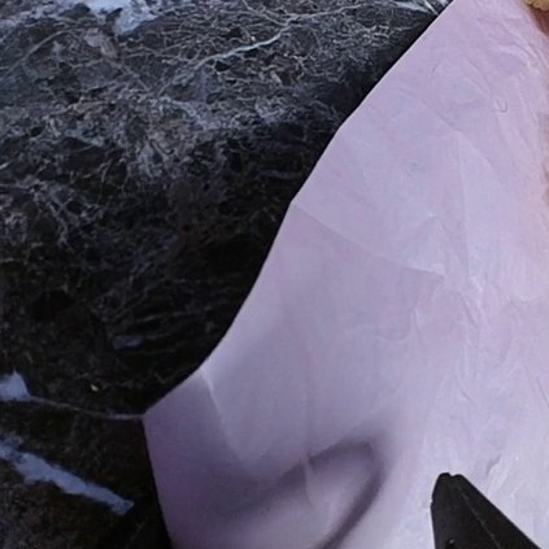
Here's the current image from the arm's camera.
The lilac paper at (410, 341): how far in front of the fingers, along the direction the hand points? Answer: 49 mm
Gripper-to-lilac paper alignment offset, please. Answer: Right 31 mm; up 12 mm
